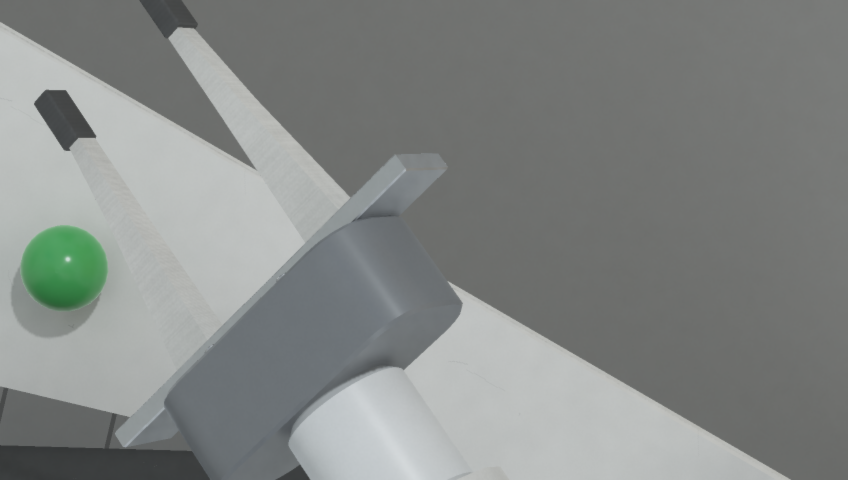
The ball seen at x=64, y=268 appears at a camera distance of 960 mm.
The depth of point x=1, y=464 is 947 mm.
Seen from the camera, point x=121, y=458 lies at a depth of 974 mm.
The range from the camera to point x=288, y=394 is 608 mm.
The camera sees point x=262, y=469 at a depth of 637 mm.
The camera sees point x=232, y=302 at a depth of 1001 mm.
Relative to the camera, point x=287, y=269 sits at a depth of 619 mm.
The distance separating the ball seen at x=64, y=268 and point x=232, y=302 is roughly 84 mm.
